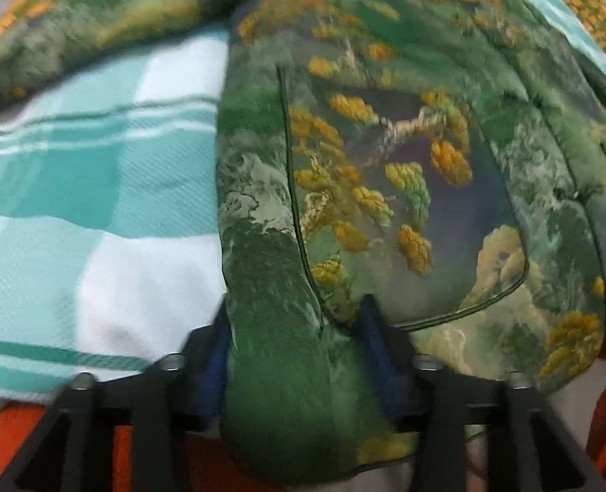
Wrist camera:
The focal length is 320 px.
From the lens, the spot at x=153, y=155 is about 17.6 cm away.
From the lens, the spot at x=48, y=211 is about 15.2 cm away.
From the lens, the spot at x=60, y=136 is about 17.0 cm away.
